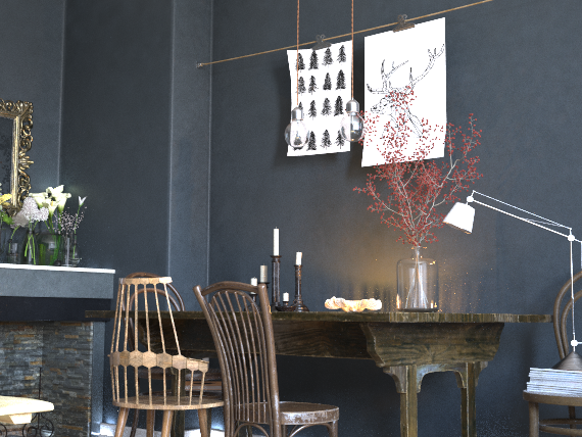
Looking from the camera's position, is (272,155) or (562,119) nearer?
(562,119)

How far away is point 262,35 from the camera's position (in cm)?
505

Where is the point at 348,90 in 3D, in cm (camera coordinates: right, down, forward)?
(28, -63, 448)

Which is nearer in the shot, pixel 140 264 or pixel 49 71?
pixel 140 264

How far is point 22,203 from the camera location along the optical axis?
18.1ft

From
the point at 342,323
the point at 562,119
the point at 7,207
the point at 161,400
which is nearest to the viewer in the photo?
the point at 342,323

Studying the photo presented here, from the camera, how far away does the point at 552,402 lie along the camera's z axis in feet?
10.2

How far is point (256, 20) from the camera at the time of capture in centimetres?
510

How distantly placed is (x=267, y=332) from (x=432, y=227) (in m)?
1.56

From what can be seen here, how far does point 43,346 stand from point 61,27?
2.07 metres

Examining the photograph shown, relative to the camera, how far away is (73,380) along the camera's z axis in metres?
5.30

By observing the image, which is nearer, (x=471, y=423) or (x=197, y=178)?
(x=471, y=423)

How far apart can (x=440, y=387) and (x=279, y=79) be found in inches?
74.1

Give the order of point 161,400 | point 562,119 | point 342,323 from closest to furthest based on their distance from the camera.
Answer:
1. point 342,323
2. point 161,400
3. point 562,119

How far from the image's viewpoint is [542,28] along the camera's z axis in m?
3.92

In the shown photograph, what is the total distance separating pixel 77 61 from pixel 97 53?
0.22 m

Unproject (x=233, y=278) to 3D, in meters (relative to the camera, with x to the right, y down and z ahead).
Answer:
(-0.32, 0.33, 5.05)

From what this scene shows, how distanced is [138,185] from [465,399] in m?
2.51

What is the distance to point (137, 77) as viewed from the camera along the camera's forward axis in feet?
17.4

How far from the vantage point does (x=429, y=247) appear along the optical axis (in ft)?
13.8

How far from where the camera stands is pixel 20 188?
5554 mm

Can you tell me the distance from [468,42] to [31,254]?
108 inches

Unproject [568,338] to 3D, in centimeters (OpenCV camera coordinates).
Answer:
(112, 49, 372)
